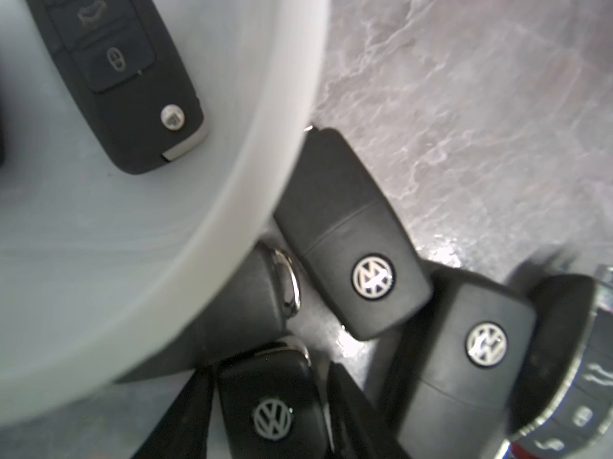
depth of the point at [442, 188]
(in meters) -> Its depth is about 0.101 meters.
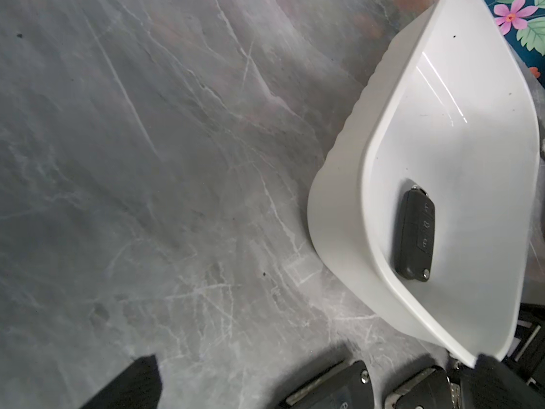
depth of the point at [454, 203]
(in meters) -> Its depth is about 0.276 meters.
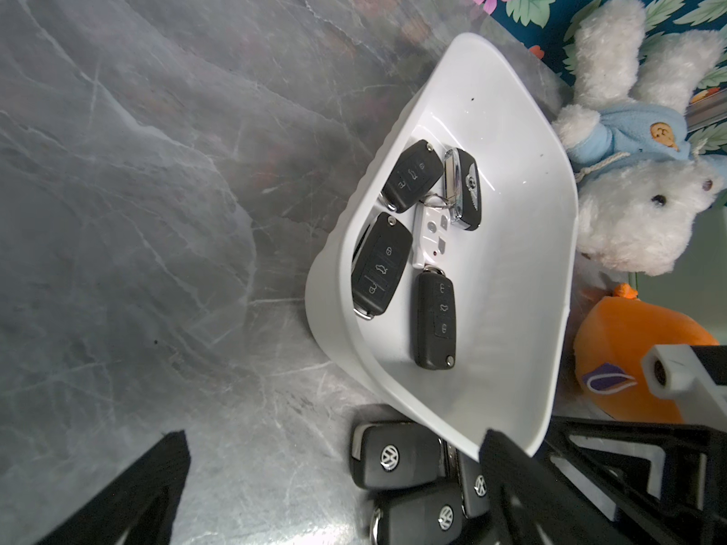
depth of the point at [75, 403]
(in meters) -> Its depth is about 0.116 meters.
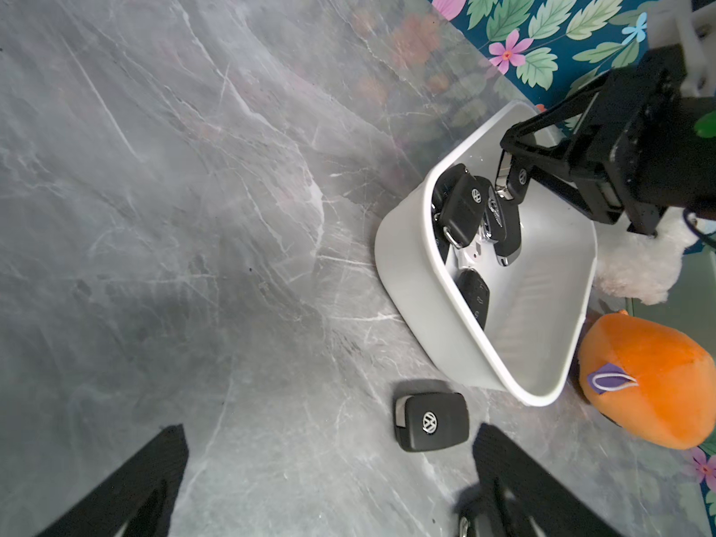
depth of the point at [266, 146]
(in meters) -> Its depth is about 0.199 meters.
